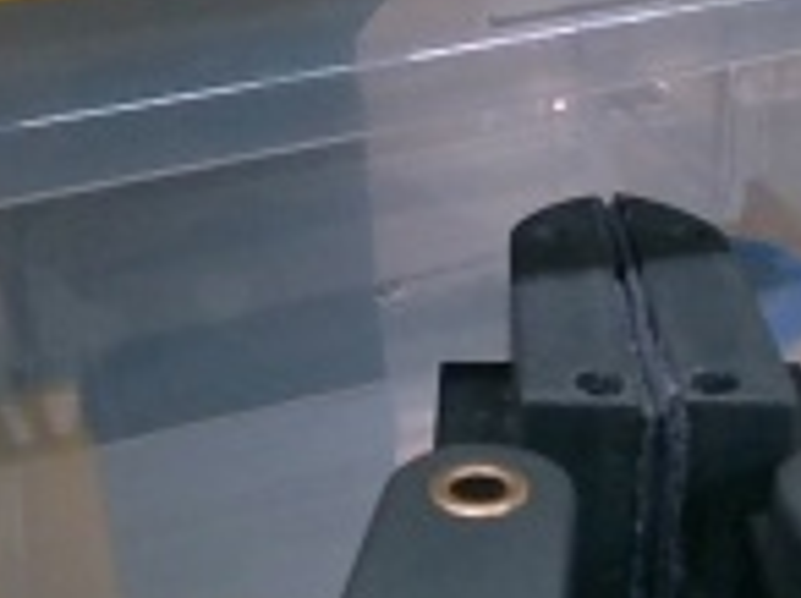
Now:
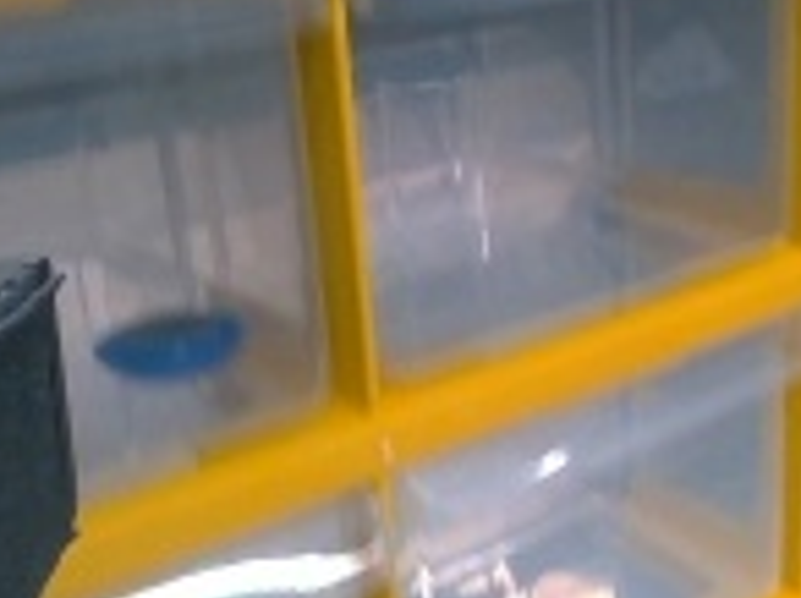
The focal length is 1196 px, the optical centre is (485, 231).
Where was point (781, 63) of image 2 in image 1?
out of view
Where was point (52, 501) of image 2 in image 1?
on the gripper
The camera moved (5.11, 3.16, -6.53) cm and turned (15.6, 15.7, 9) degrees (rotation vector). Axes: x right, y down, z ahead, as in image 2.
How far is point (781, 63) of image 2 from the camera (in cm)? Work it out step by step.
In image 1: out of view, so can't triangulate
Depth ≈ 26.2 cm
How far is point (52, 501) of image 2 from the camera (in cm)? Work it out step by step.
In image 1: it moves with the camera, so can't triangulate
Depth ≈ 9.6 cm
